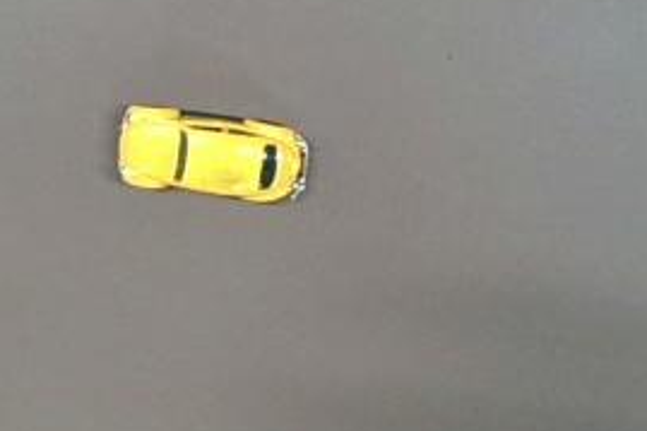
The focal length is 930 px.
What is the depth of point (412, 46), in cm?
54.2
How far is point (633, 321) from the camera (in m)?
0.568
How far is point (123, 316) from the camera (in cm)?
58.2
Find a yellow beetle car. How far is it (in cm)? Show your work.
Location: (251, 160)
Edge pixels: (121, 143), (307, 166)
Size in pixels = sqrt((307 - 121)**2 + (166 - 143)**2) = 187 px
True size ~ 10.9 cm
Distance from the camera = focal length * true size / size in pixels = 930 * 10.9 / 187 = 54.2 cm
